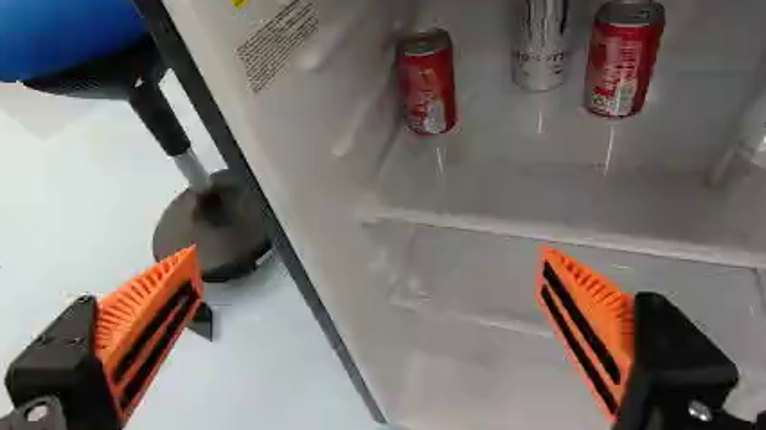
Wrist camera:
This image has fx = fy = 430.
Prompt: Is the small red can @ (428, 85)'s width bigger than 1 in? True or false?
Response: True.

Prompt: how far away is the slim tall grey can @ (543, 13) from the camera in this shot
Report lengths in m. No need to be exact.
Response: That's 0.43 m.

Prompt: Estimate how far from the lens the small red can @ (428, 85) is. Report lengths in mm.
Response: The camera is 429 mm from the small red can @ (428, 85).

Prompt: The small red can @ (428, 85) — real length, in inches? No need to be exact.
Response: Approximately 4 in.

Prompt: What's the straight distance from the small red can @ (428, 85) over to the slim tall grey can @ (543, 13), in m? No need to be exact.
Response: ~0.14 m

